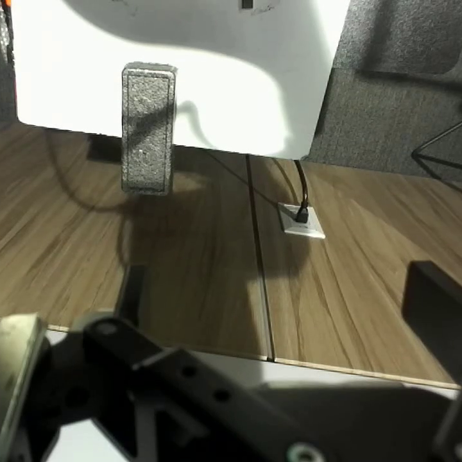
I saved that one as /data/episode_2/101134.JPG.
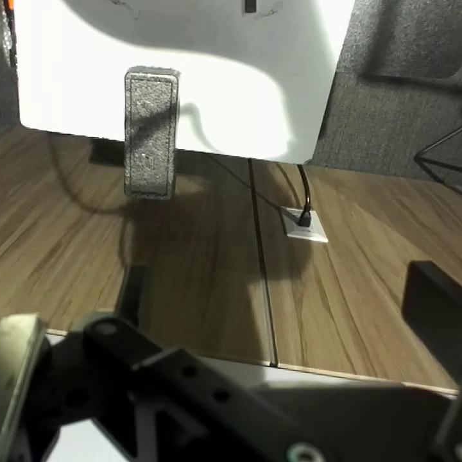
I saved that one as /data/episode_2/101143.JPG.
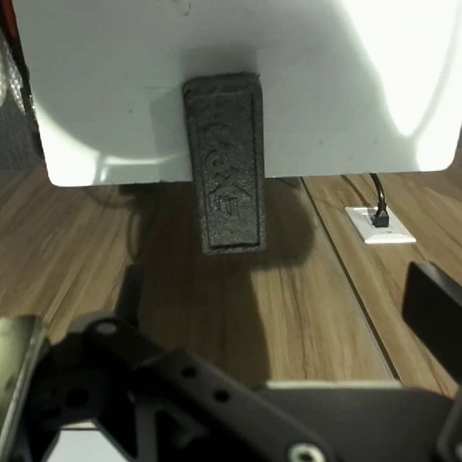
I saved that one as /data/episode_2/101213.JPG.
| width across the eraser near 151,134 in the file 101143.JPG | 0.047 meters. |
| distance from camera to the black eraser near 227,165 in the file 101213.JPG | 0.307 meters. |
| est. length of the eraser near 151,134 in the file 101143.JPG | 0.124 meters. |
